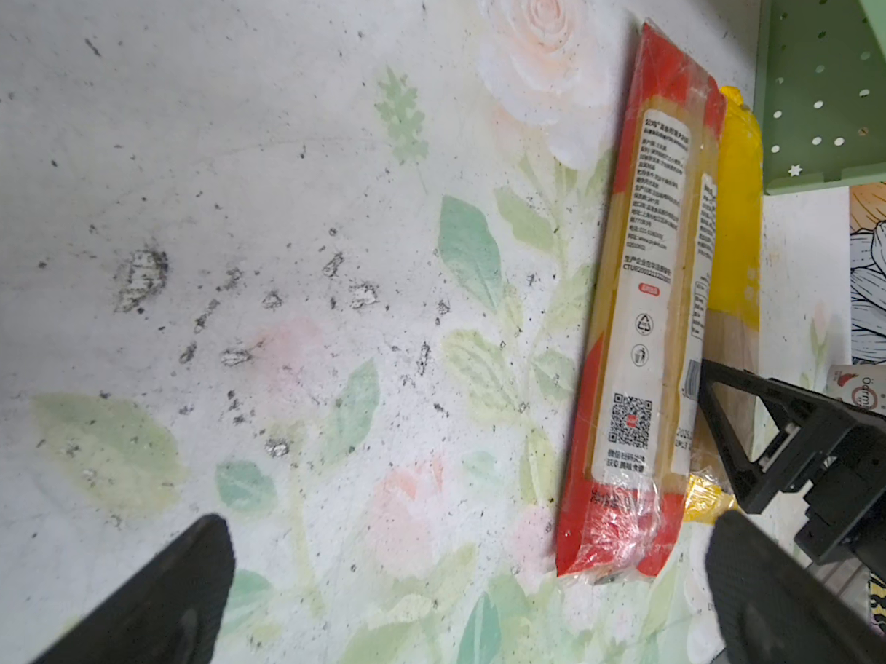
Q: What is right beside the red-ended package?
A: A yellow package
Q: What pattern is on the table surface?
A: Flowers and leaves
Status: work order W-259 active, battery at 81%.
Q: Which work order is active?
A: The active work order is W-259.
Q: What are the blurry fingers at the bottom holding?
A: Nothing
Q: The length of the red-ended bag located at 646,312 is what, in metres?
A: Around 0.275 m.
